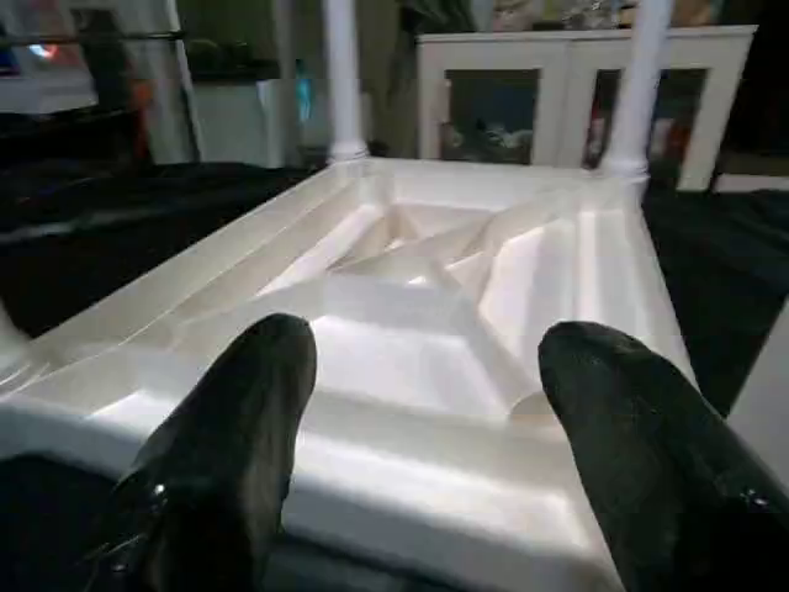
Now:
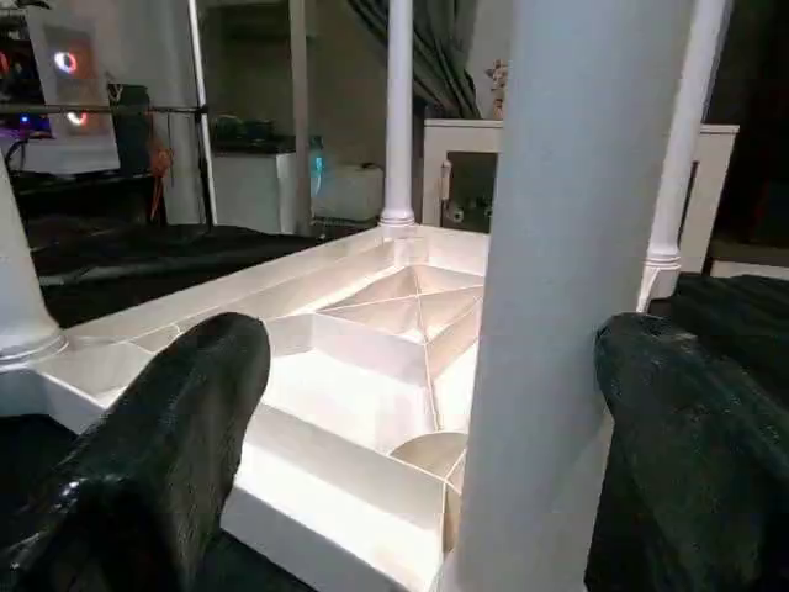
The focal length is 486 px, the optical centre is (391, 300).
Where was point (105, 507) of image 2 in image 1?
on the gripper
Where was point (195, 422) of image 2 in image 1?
on the gripper
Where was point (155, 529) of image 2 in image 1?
on the gripper
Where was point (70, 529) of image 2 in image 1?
on the gripper
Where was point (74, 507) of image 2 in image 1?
on the gripper
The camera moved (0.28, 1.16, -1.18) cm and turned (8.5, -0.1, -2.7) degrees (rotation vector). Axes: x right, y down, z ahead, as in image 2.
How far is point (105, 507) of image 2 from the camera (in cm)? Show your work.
Same point in image 1: it moves with the camera, so can't triangulate
Depth by eye ≈ 5.6 cm
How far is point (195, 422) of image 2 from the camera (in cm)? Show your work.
Same point in image 1: it moves with the camera, so can't triangulate
Depth by eye ≈ 7.0 cm
